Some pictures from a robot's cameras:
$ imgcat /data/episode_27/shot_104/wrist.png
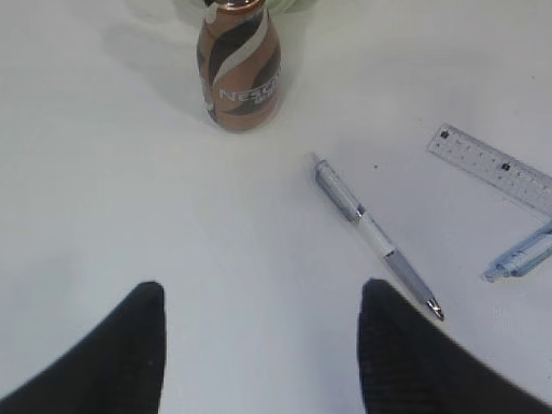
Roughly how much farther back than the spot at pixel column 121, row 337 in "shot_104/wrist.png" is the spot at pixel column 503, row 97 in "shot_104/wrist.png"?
337mm
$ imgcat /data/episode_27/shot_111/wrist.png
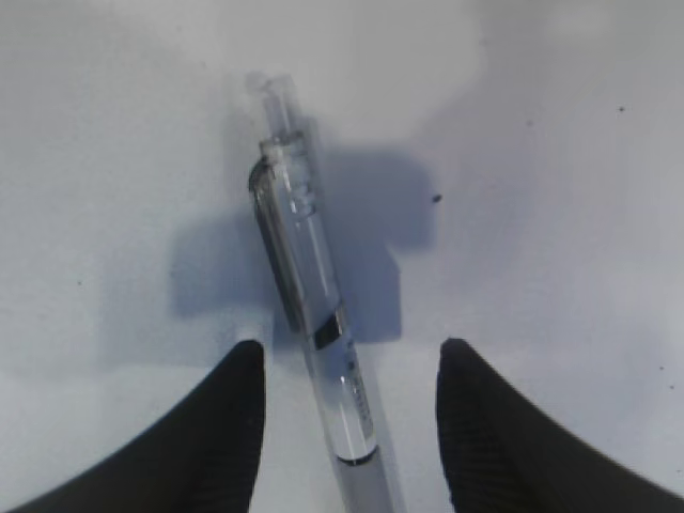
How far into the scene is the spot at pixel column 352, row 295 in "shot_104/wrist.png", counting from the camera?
375mm
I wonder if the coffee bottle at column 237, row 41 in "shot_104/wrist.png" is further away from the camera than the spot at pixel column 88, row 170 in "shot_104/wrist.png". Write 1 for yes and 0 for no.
0
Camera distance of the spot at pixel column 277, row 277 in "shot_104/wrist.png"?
377mm
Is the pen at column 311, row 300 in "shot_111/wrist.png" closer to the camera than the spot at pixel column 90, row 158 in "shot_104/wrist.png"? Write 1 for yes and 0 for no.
1
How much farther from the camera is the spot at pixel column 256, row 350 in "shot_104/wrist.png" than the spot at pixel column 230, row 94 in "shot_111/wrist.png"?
240mm
